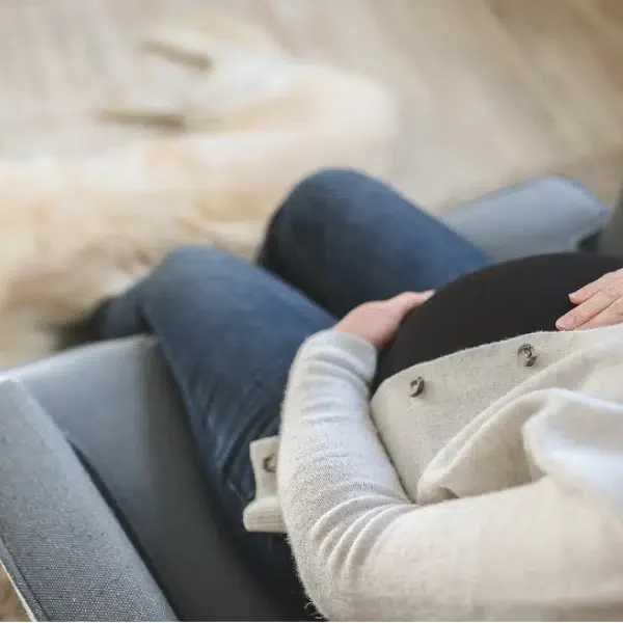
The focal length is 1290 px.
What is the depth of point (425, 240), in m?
1.728
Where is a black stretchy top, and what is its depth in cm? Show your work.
Position in the image: (491, 307)
Edge pixels: (379, 359), (620, 260)
Span in the image = sqrt((620 - 379)^2 + (359 - 260)^2) = 261 px
Physical span ≈ 28.9 cm
Distance = focal length * physical span / span in the image = 1290 * 28.9 / 261 = 142.8 cm
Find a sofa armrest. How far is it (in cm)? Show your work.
Position in the image: (532, 218)
Edge pixels: (451, 226), (608, 212)
Span in the image = sqrt((608 - 451)^2 + (226 - 212)^2) = 158 px
Physical span ≈ 23.4 cm
Distance = focal length * physical span / span in the image = 1290 * 23.4 / 158 = 191.1 cm
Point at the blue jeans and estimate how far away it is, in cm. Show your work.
Position in the image: (272, 320)
Edge pixels: (194, 435), (381, 186)
Span in the image = sqrt((381 - 194)^2 + (435 - 186)^2) = 311 px
Physical span ≈ 40.8 cm
Distance = focal length * physical span / span in the image = 1290 * 40.8 / 311 = 169.2 cm
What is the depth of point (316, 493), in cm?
128.8
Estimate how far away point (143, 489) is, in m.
1.525
